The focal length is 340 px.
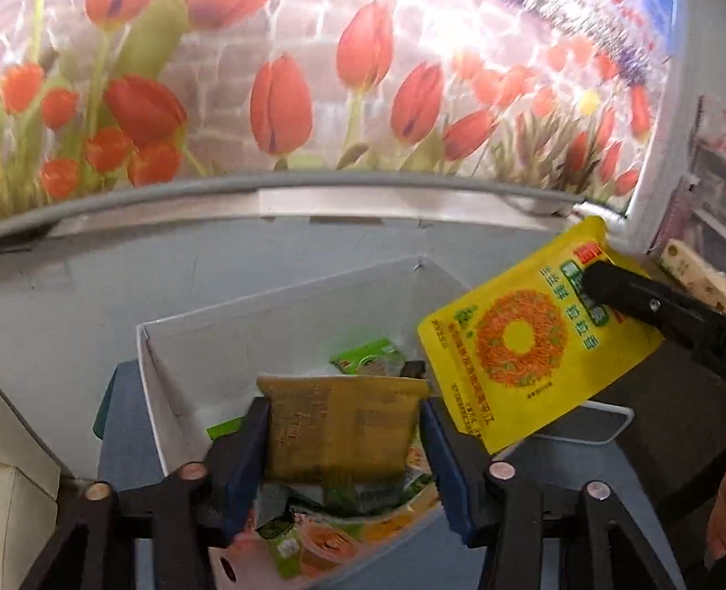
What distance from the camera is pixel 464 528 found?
66mm

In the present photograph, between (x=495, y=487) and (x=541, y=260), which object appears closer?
(x=495, y=487)

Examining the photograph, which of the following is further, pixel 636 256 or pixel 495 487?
pixel 636 256

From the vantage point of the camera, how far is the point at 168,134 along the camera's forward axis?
255mm

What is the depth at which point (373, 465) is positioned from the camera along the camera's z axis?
9.8cm

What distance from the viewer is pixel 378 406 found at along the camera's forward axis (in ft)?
0.361

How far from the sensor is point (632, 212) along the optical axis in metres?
0.572

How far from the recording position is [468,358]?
168 millimetres

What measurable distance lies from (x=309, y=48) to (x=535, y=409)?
328 millimetres

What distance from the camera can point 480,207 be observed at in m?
0.507

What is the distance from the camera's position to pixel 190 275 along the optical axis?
37.2 cm

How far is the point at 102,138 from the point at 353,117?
24.9cm

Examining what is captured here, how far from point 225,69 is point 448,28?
22.9 cm

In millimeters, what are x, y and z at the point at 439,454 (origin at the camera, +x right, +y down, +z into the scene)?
(23, 47, 92)

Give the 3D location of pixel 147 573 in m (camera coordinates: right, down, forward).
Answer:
(-0.163, 0.211, 0.156)

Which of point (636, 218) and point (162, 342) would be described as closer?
point (162, 342)

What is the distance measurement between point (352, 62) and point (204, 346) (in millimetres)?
293
